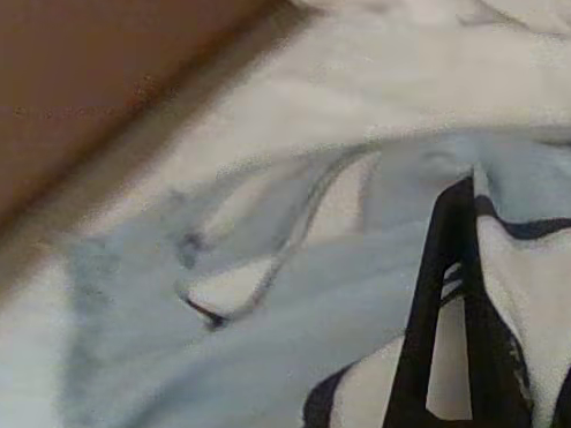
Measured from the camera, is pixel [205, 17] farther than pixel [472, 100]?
Yep.
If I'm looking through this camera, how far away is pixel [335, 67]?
The image puts pixel [335, 67] at a depth of 76.6 cm.
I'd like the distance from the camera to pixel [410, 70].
The distance between the lens and pixel [410, 70] is 73.8 cm.
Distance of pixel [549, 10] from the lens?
From the viewpoint of this photo, pixel [549, 10] is 69.3 cm away.
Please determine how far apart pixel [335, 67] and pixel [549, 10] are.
The estimated distance from pixel [549, 10] to pixel [335, 67] is 22.2 cm.
